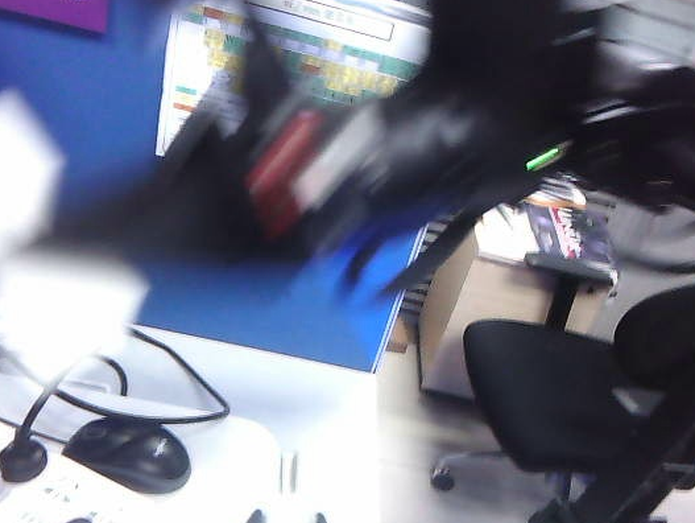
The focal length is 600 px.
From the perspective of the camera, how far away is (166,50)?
2.021 ft

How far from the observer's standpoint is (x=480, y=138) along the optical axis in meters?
0.221

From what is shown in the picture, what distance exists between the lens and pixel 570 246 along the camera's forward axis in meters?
1.643

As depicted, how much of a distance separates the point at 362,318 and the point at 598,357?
1.035 m

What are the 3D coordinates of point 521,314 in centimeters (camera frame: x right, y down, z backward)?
(49.6, 15.3, -170.5)

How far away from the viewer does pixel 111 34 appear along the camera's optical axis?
611 millimetres

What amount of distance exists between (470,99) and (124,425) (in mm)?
440

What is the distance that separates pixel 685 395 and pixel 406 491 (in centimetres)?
125.2

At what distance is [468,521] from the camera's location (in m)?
1.561

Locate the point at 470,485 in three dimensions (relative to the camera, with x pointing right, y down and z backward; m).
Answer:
(0.344, 0.628, -1.669)

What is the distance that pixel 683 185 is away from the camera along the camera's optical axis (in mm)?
244

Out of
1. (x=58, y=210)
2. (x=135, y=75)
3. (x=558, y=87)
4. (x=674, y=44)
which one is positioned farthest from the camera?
(x=674, y=44)

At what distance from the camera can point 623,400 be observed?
1.337 m

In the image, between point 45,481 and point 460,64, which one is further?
point 45,481

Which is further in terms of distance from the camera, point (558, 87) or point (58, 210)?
point (558, 87)

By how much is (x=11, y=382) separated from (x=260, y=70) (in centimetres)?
54.8

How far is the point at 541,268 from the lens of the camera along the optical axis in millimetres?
1596

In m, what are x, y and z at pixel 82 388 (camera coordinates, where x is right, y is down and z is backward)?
(-0.264, 0.127, -0.595)

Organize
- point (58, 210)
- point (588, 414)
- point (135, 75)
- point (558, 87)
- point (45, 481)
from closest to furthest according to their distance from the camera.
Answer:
point (58, 210), point (558, 87), point (45, 481), point (135, 75), point (588, 414)

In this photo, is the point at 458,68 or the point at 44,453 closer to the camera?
the point at 458,68

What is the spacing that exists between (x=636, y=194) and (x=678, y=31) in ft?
5.665

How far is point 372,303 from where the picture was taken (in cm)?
75.6

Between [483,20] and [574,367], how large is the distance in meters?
1.426
